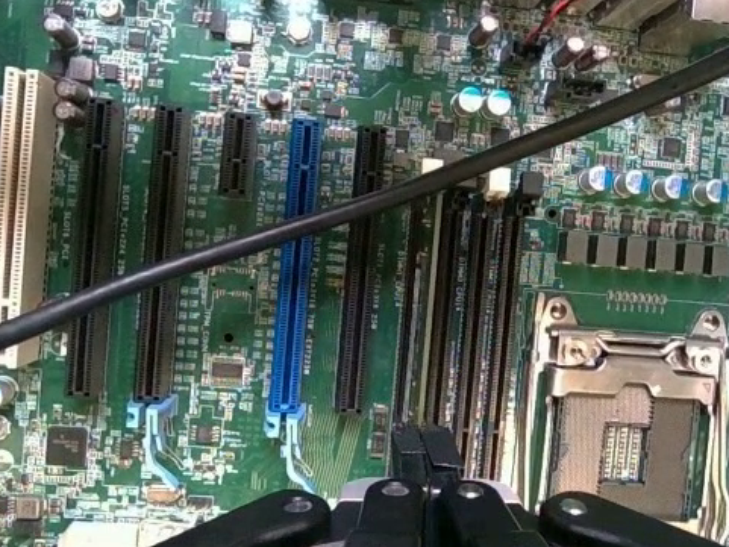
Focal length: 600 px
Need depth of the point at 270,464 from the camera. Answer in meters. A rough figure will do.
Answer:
Somewhere near 0.19 meters.
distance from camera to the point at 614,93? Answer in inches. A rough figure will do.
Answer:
Approximately 8 inches.
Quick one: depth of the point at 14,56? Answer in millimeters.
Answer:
I'd say 183 millimeters.
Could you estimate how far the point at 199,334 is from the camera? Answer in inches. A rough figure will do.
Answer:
8 inches.
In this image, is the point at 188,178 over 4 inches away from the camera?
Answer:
yes
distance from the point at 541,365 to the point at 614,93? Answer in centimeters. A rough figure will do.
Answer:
Somewhere around 9 centimeters.
